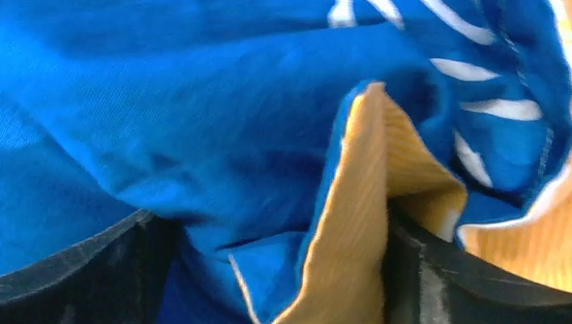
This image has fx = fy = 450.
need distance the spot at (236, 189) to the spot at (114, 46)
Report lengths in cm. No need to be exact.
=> 5
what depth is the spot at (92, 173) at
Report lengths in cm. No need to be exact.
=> 12
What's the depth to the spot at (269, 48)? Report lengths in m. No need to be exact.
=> 0.12
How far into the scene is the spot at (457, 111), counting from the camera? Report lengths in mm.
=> 120
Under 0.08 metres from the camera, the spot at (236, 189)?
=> no
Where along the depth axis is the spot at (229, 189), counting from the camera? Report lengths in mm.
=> 117
